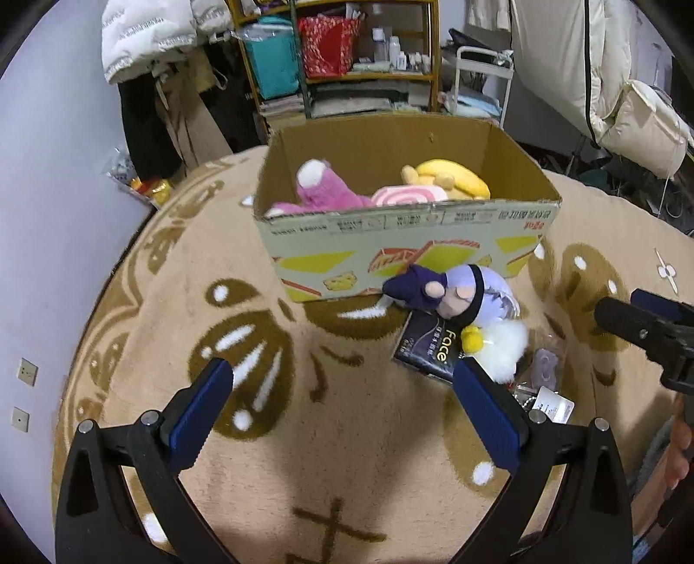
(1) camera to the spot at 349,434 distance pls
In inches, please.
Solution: About 7.4 in.
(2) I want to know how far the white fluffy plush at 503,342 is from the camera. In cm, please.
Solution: About 16.8 cm.
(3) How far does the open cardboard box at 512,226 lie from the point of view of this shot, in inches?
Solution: About 6.9 in.
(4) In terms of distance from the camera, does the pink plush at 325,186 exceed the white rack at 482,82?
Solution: No.
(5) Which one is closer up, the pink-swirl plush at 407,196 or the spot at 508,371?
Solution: The spot at 508,371.
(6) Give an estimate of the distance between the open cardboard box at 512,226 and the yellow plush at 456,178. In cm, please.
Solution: About 7.6 cm.
